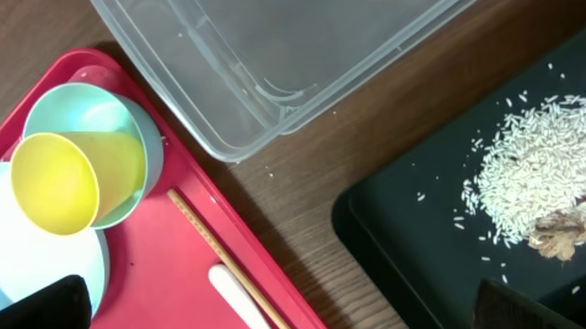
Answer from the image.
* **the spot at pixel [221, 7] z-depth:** 31 cm
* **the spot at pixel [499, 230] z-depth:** 30 cm
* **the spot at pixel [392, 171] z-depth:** 31 cm
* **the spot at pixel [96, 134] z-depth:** 29 cm
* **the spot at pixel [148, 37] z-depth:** 24 cm
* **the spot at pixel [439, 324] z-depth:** 33 cm
